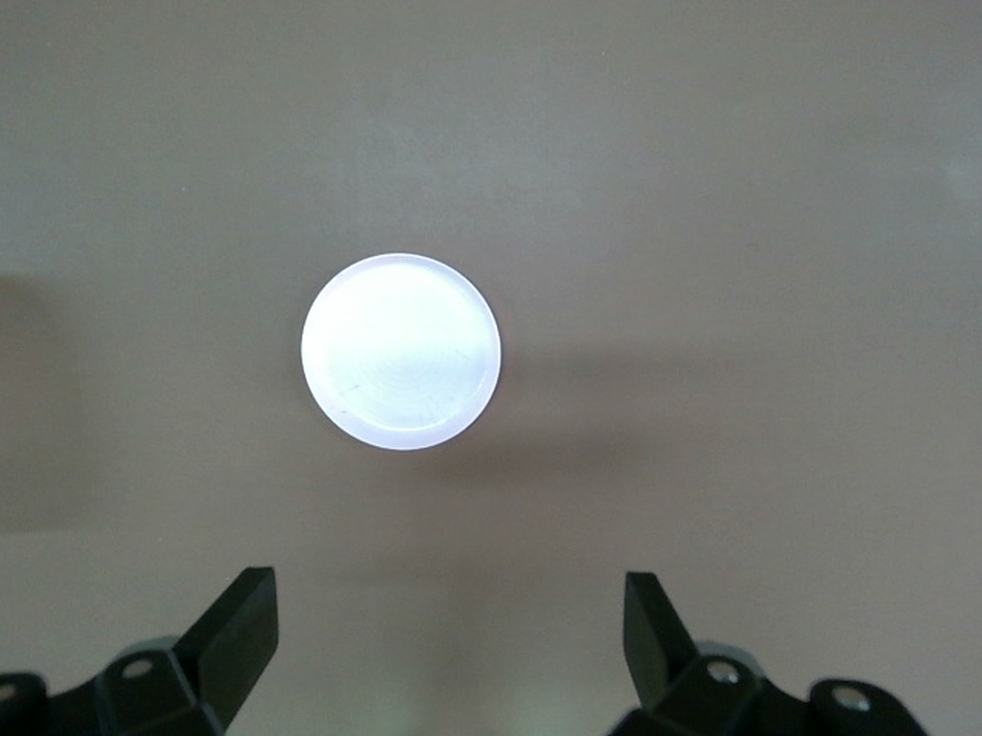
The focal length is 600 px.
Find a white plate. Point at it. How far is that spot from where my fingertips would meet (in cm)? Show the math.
Where the fingertips would meet: pixel (455, 586), depth ≈ 16.4 cm
White plate: pixel (401, 350), depth ≈ 55.8 cm
Forward = object depth − fingertip depth = 55.8 − 16.4 = 39.4 cm
Right of the fingertips ≈ -7.7 cm
Down from the fingertips ≈ -7.9 cm
Straight-line distance = √(forward² + right² + down²) = √(39.4² + (-7.7)² + (-7.9)²) = 40.9 cm
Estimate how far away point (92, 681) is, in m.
0.10
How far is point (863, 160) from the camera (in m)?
0.53
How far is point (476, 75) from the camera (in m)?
0.52
